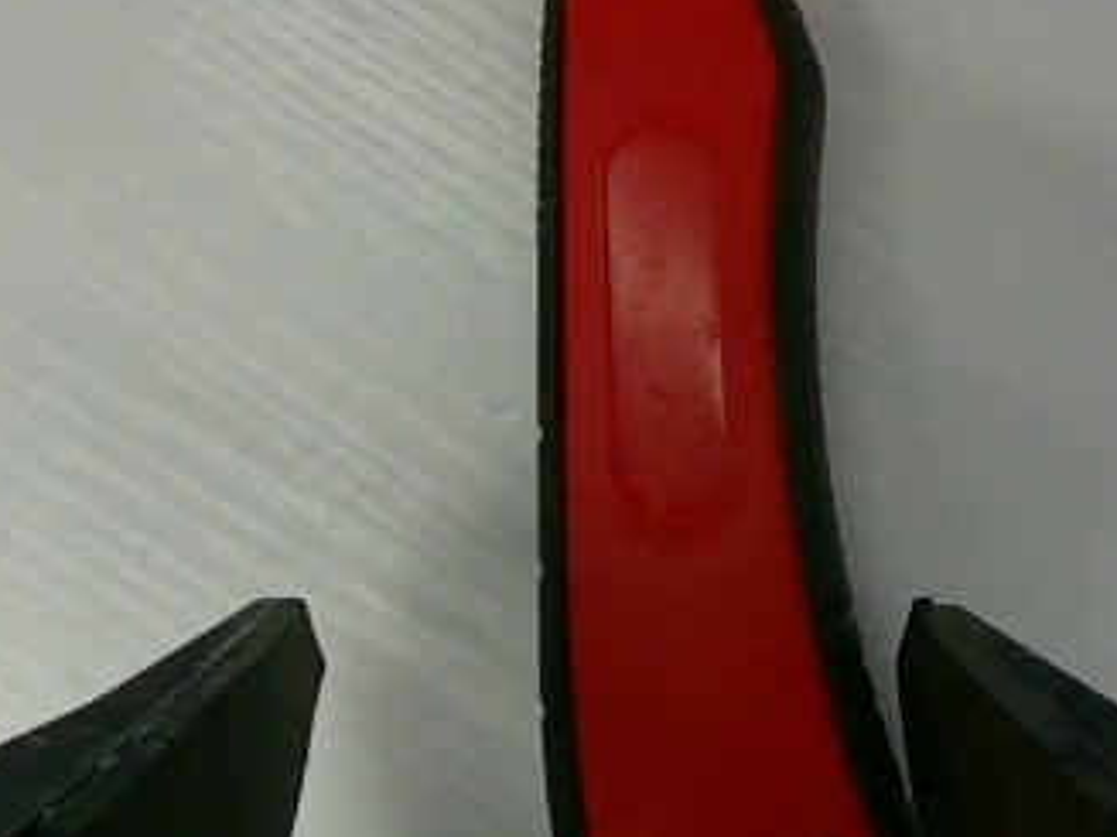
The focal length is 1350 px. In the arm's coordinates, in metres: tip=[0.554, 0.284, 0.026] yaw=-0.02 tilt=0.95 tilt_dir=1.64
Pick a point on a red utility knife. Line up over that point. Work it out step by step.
Red utility knife: pixel (729, 807)
Going straight down, the gripper lands at: (600, 630)
Offset right in the image ≈ 0.014 m
Offset up in the image ≈ -0.019 m
Image right, in the arm's axes = (cos(yaw), sin(yaw)) = (cos(-0.02), sin(-0.02)) = (1.000, -0.020)
Image up, in the arm's axes = (-sin(yaw), cos(yaw)) = (0.020, 1.000)
Move = offset right × image right + offset up × image up = 0.014 × (1.000, -0.020) + (-0.019) × (0.020, 1.000) = (0.014, -0.019) m
Target = tip + move = (0.554, 0.284) + (0.014, -0.019) = (0.568, 0.265) m
Length of the move = √(0.014² + (-0.019)²) = 0.024 m
Lined up already (within 0.02 m)? 0.024 ≥ 0.02, so no
